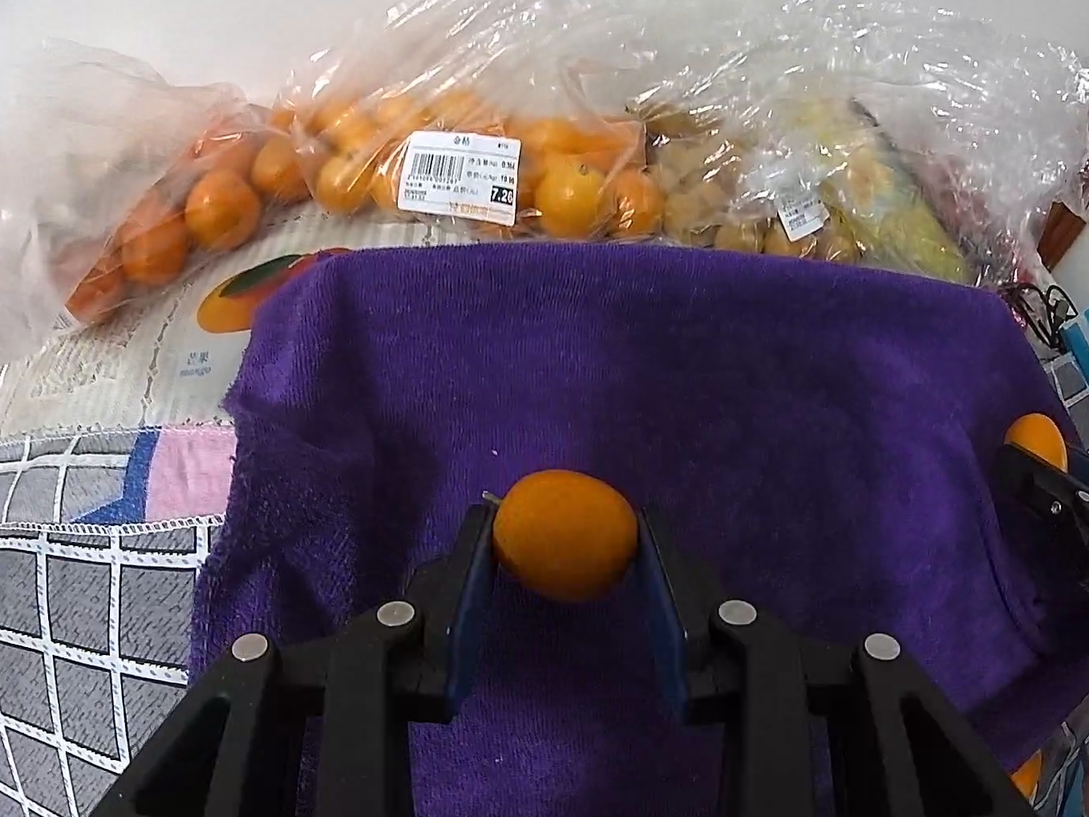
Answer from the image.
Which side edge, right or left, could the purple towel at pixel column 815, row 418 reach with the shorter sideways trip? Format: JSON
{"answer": "right"}

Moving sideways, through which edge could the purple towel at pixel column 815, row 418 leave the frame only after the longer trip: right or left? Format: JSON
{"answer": "left"}

